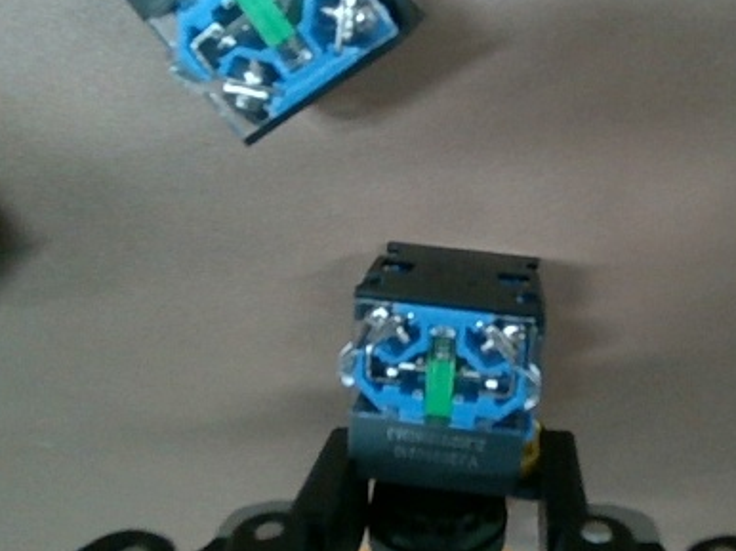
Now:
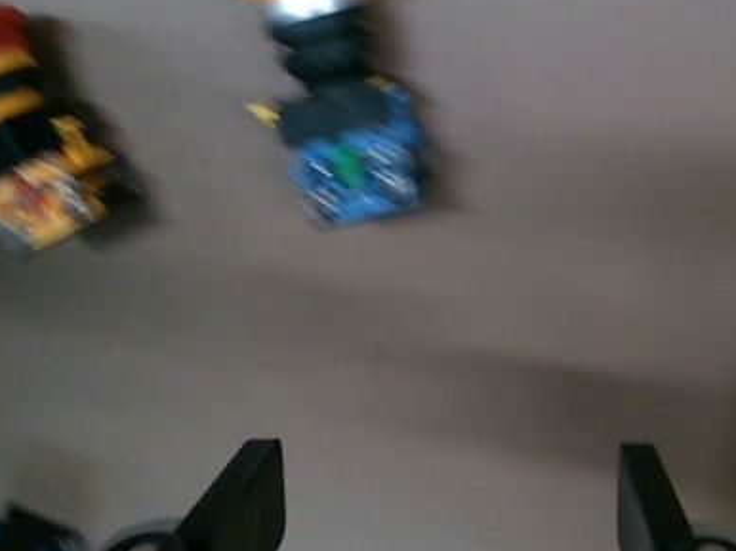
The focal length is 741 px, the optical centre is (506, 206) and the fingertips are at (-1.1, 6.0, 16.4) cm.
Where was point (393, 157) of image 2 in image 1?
out of view
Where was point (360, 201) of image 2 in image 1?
[298, 62]
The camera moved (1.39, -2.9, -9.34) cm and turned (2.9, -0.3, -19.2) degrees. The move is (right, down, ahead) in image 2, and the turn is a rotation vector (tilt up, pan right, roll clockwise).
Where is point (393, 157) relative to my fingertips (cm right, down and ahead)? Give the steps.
In image 1: out of view, so can't triangulate
Depth by eye ≈ 21.3 cm
Right of the camera = (x - centre x) * depth / focal length = (393 - 506) * 21.3 / 741 = -3.2 cm
Down from the camera = (y - centre y) * depth / focal length = (157 - 206) * 21.3 / 741 = -1.4 cm
Offset = (right, down, depth) - fingertips = (-3.2, -1.4, 21.3) - (-1.1, 6.0, 16.4) = (-2.1, -7.4, 4.9) cm
Would closing now pinch that exact spot? no
